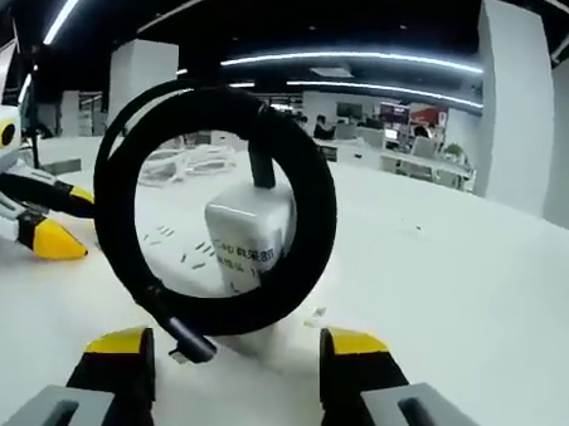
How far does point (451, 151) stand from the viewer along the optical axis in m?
3.928

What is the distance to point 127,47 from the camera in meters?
3.435

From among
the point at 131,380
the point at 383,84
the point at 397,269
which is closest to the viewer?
the point at 131,380

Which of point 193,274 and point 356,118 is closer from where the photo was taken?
point 193,274

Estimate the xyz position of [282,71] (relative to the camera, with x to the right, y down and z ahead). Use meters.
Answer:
(0.061, -2.886, 4.877)

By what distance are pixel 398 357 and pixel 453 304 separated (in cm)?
9.2

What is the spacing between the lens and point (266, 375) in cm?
11.6

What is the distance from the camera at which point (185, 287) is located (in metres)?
0.144

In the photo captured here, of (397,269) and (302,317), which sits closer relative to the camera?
(302,317)

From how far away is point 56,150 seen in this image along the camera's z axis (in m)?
1.401

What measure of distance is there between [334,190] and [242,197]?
0.038m

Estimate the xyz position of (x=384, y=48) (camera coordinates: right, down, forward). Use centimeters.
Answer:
(186.9, -281.5, 375.2)

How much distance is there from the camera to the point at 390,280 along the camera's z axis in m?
0.218

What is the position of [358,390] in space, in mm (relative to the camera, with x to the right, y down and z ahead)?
(25, 53, 66)

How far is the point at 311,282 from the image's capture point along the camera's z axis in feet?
0.336

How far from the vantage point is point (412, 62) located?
382.4 centimetres

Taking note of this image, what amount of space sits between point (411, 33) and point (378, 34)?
0.567 metres

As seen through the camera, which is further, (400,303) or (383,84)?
(383,84)

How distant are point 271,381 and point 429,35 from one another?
4533 millimetres

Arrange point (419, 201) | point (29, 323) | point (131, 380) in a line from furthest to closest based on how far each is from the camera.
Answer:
point (419, 201) > point (29, 323) > point (131, 380)

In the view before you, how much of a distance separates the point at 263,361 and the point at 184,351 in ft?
0.191

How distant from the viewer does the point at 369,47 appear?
383.1cm

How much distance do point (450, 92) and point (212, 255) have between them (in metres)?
5.888
